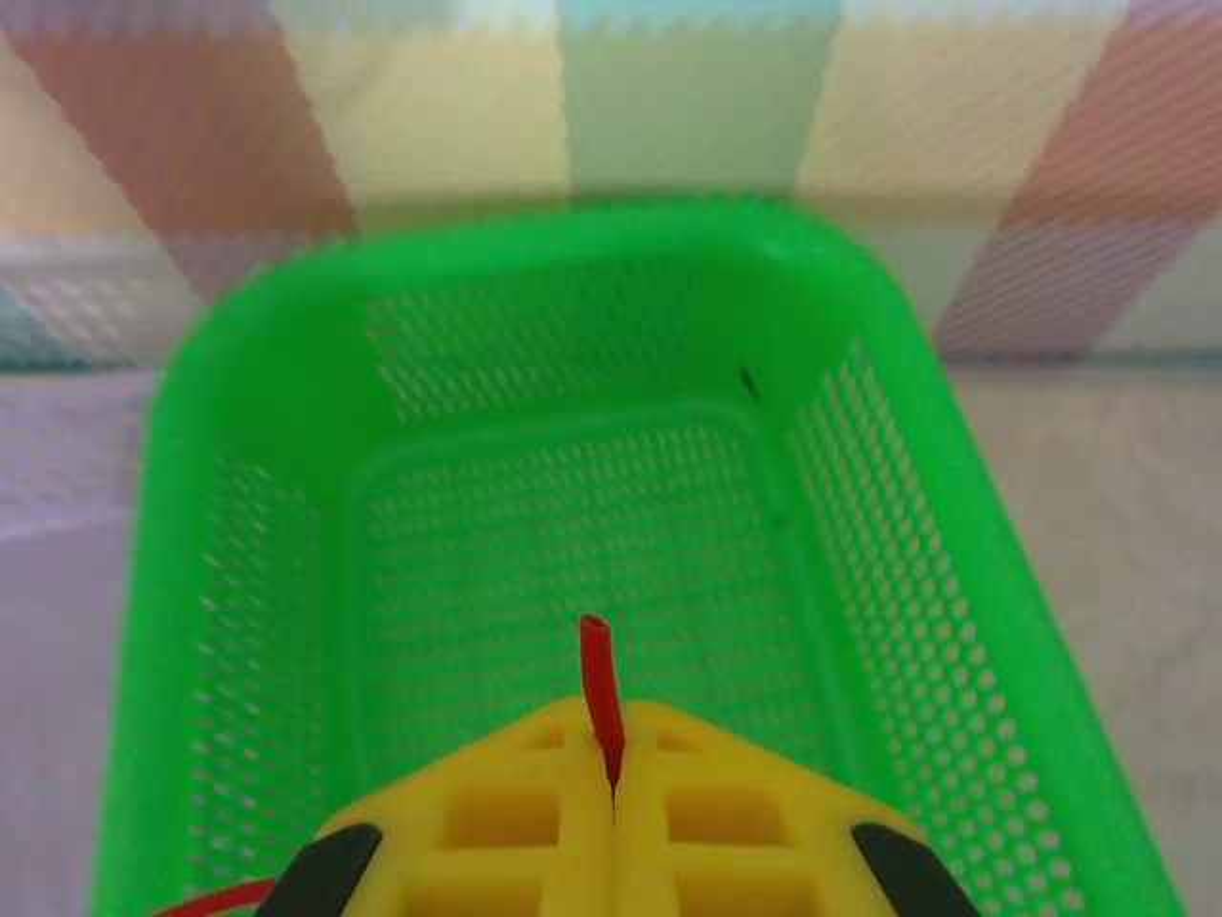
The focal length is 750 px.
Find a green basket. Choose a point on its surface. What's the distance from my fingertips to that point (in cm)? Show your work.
Where the fingertips would meet: pixel (614, 744), depth ≈ 9.3 cm
Green basket: pixel (575, 237), depth ≈ 28.1 cm
Forward = object depth − fingertip depth = 28.1 − 9.3 = 18.8 cm
Right of the fingertips ≈ -1.1 cm
Down from the fingertips ≈ -11.9 cm
Distance = √(forward² + right² + down²) = √(18.8² + (-1.1)² + (-11.9)²) = 22.3 cm
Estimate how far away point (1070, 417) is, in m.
0.357
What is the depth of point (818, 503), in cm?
31.3
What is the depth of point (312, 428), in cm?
30.0
